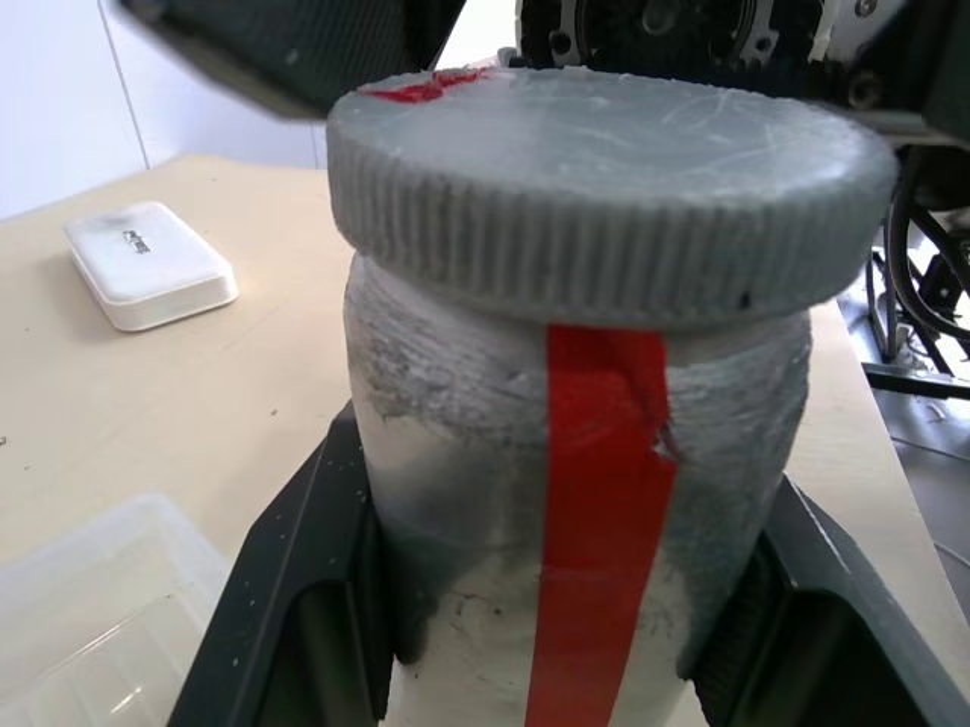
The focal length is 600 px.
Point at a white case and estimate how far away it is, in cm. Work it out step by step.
Pixel: (153, 273)
Edge pixels: (87, 281), (209, 245)
Size in the image = sqrt((209 - 87)^2 + (281 - 245)^2) = 127 px
Actual size: about 8.4 cm
Distance = focal length * actual size / size in the image = 600 * 8.4 / 127 = 39.7 cm
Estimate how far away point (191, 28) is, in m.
0.07
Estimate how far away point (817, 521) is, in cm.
6.5
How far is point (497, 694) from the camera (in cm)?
6.6
